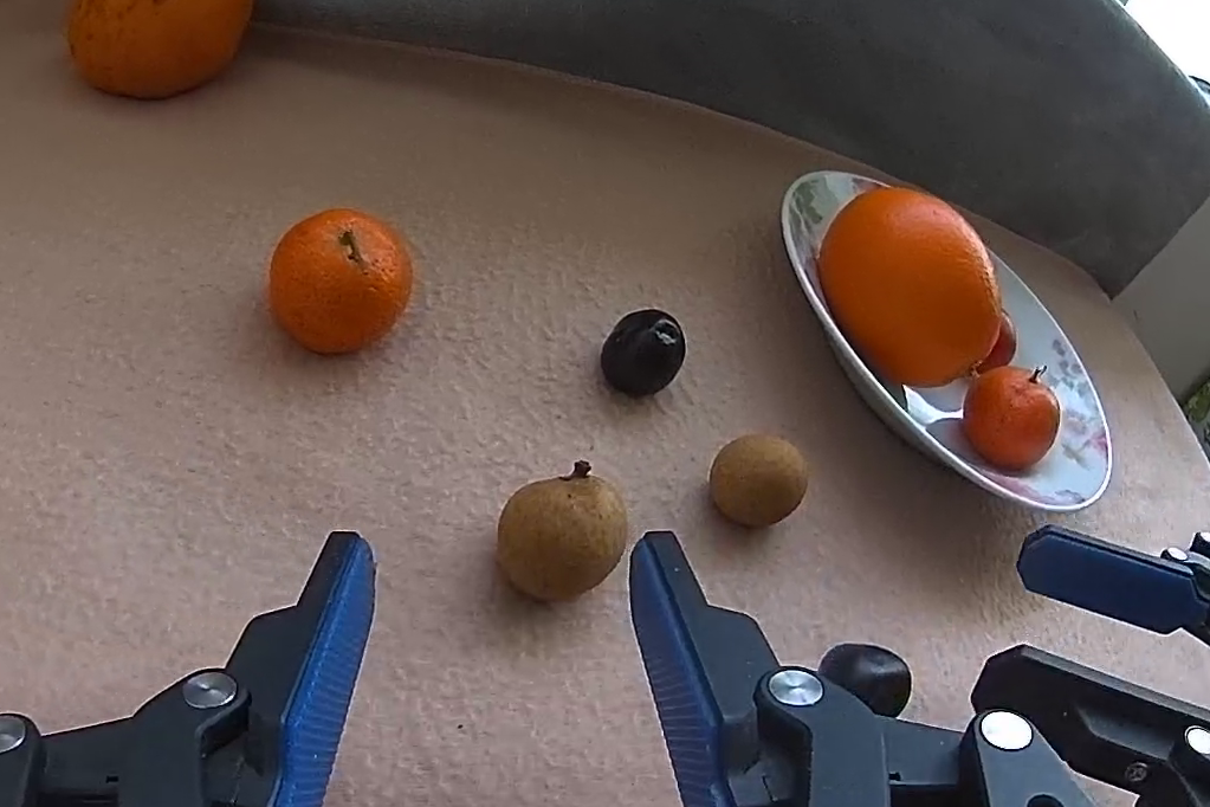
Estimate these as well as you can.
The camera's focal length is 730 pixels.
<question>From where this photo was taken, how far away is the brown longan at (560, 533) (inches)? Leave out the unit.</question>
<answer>5.7</answer>
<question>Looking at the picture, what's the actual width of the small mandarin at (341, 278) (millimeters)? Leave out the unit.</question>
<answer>37</answer>
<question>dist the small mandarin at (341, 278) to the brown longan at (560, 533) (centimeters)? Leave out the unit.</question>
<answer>7.8</answer>
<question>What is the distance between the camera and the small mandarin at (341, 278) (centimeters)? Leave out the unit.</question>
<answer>16.9</answer>
